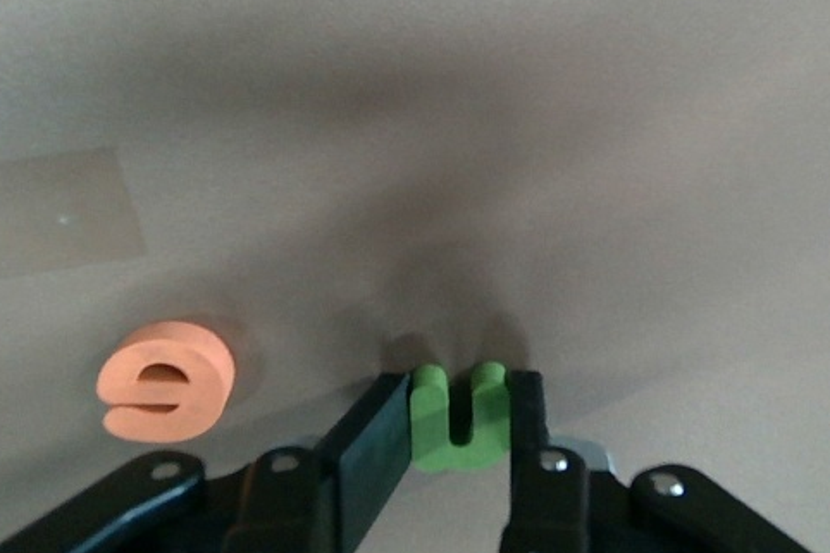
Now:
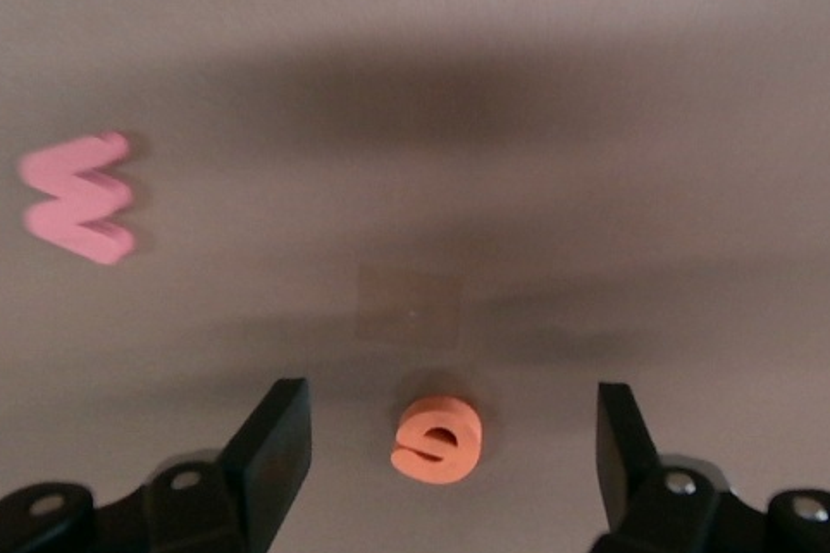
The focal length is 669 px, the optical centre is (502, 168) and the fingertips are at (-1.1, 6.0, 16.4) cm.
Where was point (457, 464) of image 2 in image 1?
[198, 410]
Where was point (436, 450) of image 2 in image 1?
[164, 396]
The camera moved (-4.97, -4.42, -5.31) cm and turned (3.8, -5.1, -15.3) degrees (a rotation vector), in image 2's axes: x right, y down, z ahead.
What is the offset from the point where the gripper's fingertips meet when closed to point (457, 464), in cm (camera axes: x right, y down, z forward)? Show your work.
Same point in image 1: (198, 410)
Lens distortion: small
With the camera's turn undone = (198, 410) rotated by (-3.8, 5.1, 15.3) degrees = (204, 370)
Shift in x = 204 - 457 = -253 px
Pixels from centre = 204 - 502 = -298 px
Depth = (focal length × move right - pixels from centre × move ahead) / shift = (669 × (-4.97) - (-298) × (-5.31)) / (-253) = (-3324.93 - 1582.38) / (-253) = -4907.31 / (-253) = 19.4 cm
Right of the camera = (x - centre x) × depth / focal length = (457 - 502) × 19.4 / 669 = -1.3 cm
Down from the camera = (y - centre y) × depth / focal length = (464 - 168) × 19.4 / 669 = 8.6 cm
Offset = (right, down, depth) - fingertips = (-1.3, 8.6, 19.4) - (-1.1, 6.0, 16.4) = (-0.2, 2.6, 3.0) cm
If I closed now, would that point be between the fingertips? no
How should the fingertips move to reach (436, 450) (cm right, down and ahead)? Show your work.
Same point in image 1: (164, 396)
Lens distortion: small
With the camera's turn undone = (164, 396) rotated by (-3.8, 5.1, 15.3) degrees = (177, 347)
Shift in x = 177 - 436 = -259 px
Pixels from centre = 177 - 502 = -325 px
Depth = (focal length × move right - pixels from centre × move ahead) / shift = (669 × (-4.97) - (-325) × (-5.31)) / (-259) = (-3324.93 - 1725.75) / (-259) = -5050.68 / (-259) = 19.5 cm
Right of the camera = (x - centre x) × depth / focal length = (436 - 502) × 19.5 / 669 = -1.9 cm
Down from the camera = (y - centre y) × depth / focal length = (450 - 168) × 19.5 / 669 = 8.2 cm
Offset = (right, down, depth) - fingertips = (-1.9, 8.2, 19.5) - (-1.1, 6.0, 16.4) = (-0.8, 2.2, 3.1) cm
If I closed now, would that point be between the fingertips? no
